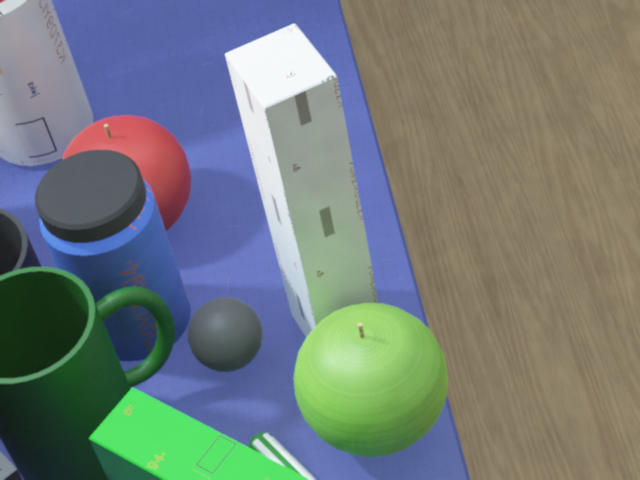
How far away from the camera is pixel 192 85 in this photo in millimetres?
1001

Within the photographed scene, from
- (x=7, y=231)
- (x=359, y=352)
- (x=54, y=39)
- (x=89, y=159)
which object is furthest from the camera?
(x=54, y=39)

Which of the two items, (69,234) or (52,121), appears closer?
(69,234)

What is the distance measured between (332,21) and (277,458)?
37.5 cm

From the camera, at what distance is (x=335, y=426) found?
739 mm

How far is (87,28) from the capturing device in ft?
3.478

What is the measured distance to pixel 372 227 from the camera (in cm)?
89.0

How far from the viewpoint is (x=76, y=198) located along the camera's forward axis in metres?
0.770

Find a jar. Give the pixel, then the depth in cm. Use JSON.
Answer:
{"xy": [112, 241], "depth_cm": 76.9}

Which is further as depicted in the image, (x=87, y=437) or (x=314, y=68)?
(x=87, y=437)

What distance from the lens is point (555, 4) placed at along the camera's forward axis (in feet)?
7.408

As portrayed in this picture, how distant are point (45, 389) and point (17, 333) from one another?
0.079m

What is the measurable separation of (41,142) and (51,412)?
267mm

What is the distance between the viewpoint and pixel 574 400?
5.803ft

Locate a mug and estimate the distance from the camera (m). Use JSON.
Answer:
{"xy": [73, 386], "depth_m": 0.729}

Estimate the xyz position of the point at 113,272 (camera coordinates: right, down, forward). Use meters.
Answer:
(-0.112, 0.018, 0.781)

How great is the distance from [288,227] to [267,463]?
0.127m

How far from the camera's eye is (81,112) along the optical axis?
3.150 feet

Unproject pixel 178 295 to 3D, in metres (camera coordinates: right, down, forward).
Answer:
(-0.082, 0.032, 0.832)
